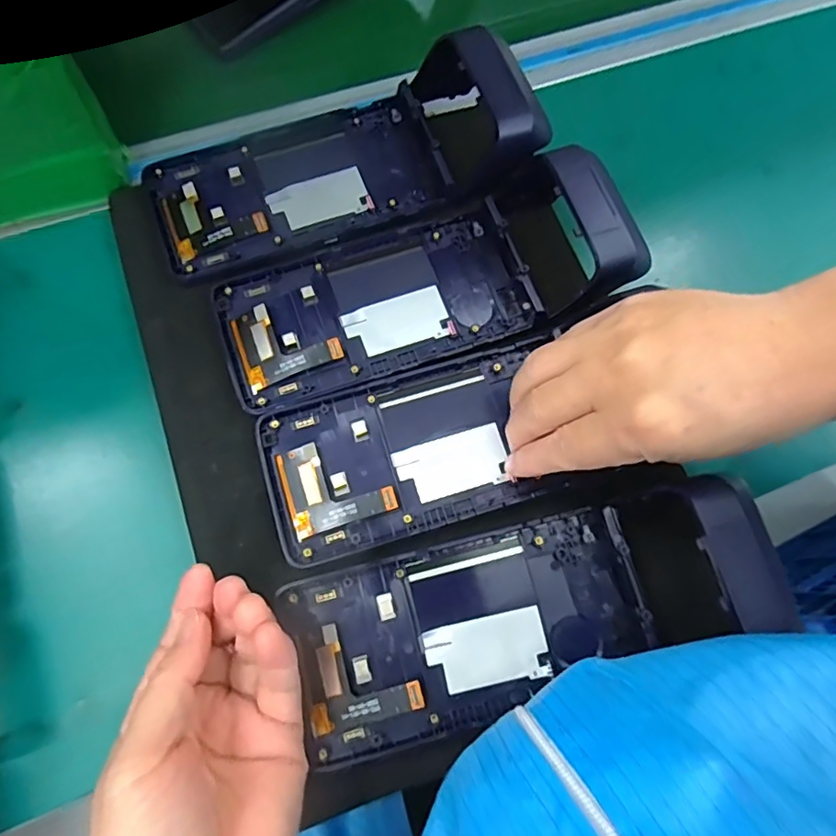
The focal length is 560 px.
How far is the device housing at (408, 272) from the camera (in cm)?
29.2
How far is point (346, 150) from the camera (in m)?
0.290
